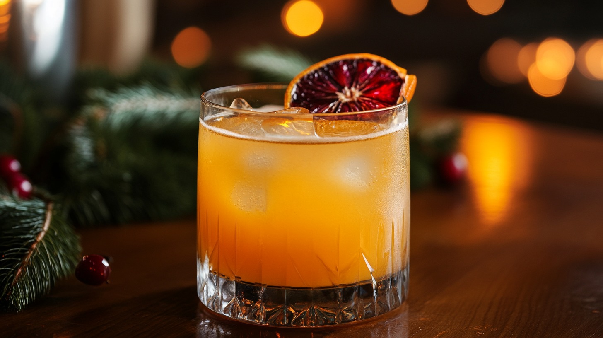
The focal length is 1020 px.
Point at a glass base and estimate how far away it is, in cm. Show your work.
Pixel: (302, 300)
Edges: (201, 299), (403, 300)
Size in the image = √((403 − 201)² + (300 − 299)²) = 202 px
True size ≈ 8.0 cm
Depth = focal length × true size ÷ size in the image = 1020 × 8.0 ÷ 202 = 40.4 cm
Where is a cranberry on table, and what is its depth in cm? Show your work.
Pixel: (92, 270)
Edges: (75, 270), (110, 269)
Size in the image = √((110 − 75)² + (270 − 269)²) = 35 px
True size ≈ 1.5 cm
Depth = focal length × true size ÷ size in the image = 1020 × 1.5 ÷ 35 = 43.7 cm
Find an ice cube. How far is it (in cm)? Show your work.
Pixel: (344, 128)
Edges: (314, 127), (380, 128)
Size in the image = √((380 − 314)² + (128 − 127)²) = 66 px
True size ≈ 2.5 cm
Depth = focal length × true size ÷ size in the image = 1020 × 2.5 ÷ 66 = 38.6 cm
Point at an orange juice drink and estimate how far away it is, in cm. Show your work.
Pixel: (302, 212)
Edges: (246, 87), (351, 320)
Size in the image = √((351 − 246)² + (320 − 87)²) = 256 px
True size ≈ 10.0 cm
Depth = focal length × true size ÷ size in the image = 1020 × 10.0 ÷ 256 = 39.8 cm
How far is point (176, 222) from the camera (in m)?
0.53
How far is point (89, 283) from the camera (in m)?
0.43
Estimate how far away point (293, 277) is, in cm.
39.5
